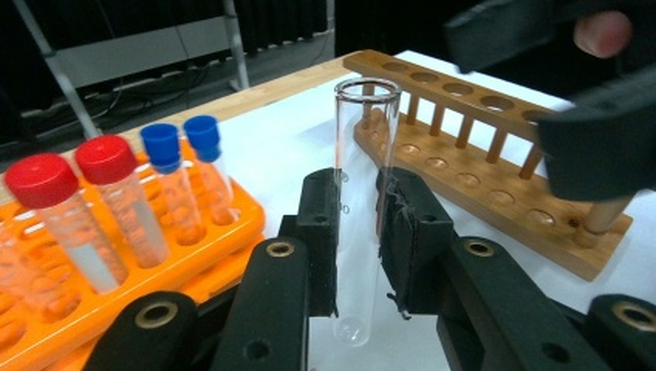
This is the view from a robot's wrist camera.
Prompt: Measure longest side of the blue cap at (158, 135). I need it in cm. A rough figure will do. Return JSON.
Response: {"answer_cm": 2}

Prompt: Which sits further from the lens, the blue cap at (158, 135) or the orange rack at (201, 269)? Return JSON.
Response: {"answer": "orange rack"}

